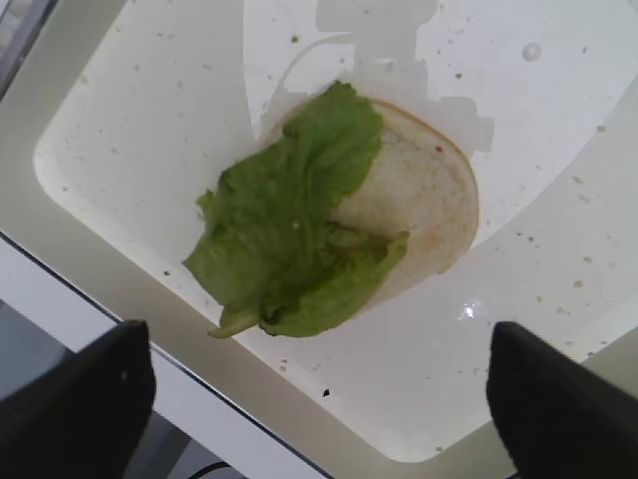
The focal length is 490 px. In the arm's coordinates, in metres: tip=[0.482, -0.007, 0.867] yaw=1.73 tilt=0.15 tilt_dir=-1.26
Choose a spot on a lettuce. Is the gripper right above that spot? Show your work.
Lettuce: at (290, 240)
Going straight down, the gripper lands at: (345, 252)
Error right in the image ≈ -0.019 m
Error up in the image ≈ 0.006 m
Image right, in the arm's axes = (cos(yaw), sin(yaw)) = (cos(1.73), sin(1.73)) = (-0.159, 0.987)
Image up, in the arm's axes = (-sin(yaw), cos(yaw)) = (-0.987, -0.159)
Move = error right * image right + error up * image up = -0.019 * (-0.159, 0.987) + 0.006 * (-0.987, -0.159) = (-0.003, -0.020) m
New position = tip + move = (0.482, -0.007) + (-0.003, -0.020) = (0.479, -0.027) m
Distance to move = sqrt((-0.003)^2 + (-0.020)^2) = 0.02022 m
Lined up (within 0.02 m)? 0.02022 >= 0.02, so no
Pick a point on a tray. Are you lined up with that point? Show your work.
Tray: at (120, 284)
Going straight down, the gripper lands at: (345, 252)
Error right in the image ≈ -0.098 m
Error up in the image ≈ -0.030 m
Image right, in the arm's axes = (cos(yaw), sin(yaw)) = (cos(1.73), sin(1.73)) = (-0.159, 0.987)
Image up, in the arm's axes = (-sin(yaw), cos(yaw)) = (-0.987, -0.159)
Move = error right * image right + error up * image up = -0.098 * (-0.159, 0.987) + (-0.030) * (-0.987, -0.159) = (0.045, -0.092) m
New position = tip + move = (0.482, -0.007) + (0.045, -0.092) = (0.527, -0.099) m
Distance to move = sqrt(0.045^2 + (-0.092)^2) = 0.102 m
Lined up (within 0.02 m)? 0.102 >= 0.02, so no
